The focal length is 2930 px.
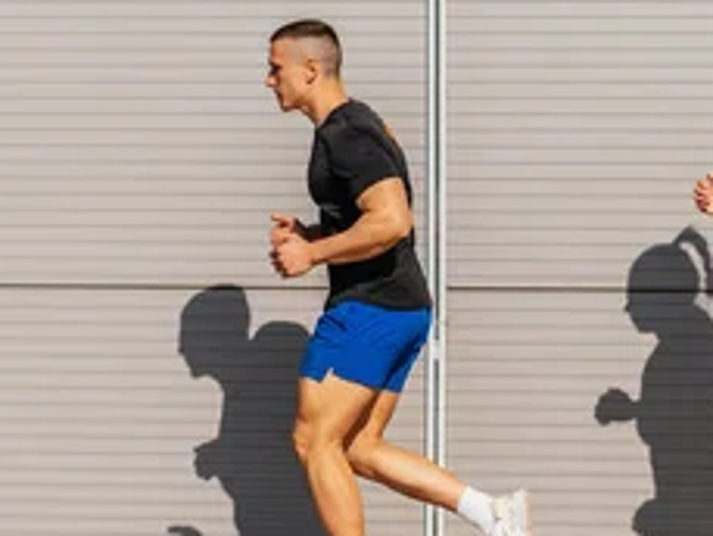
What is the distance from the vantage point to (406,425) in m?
9.49

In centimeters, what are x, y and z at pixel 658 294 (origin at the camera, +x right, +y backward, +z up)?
(97, -940, -9)

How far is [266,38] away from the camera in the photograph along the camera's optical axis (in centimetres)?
957

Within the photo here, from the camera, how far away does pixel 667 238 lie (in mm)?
9400

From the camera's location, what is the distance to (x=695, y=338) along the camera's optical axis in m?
9.39

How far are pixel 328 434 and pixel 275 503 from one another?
3.10ft

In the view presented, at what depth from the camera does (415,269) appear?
8.77 m

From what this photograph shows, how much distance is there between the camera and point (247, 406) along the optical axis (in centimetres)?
958

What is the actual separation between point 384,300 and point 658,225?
3.81ft

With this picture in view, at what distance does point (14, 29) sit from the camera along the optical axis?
9.67 metres

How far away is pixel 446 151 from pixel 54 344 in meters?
1.44

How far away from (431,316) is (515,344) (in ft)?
1.83

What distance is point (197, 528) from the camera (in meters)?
9.61

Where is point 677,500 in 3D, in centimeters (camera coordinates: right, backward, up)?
(103, -940, -74)

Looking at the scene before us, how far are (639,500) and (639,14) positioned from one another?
1.56 meters

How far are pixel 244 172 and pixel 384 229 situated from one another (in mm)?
1146

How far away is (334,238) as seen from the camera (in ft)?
28.0

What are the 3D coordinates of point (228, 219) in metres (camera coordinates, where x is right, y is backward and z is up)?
(-0.42, -9.58, 0.16)
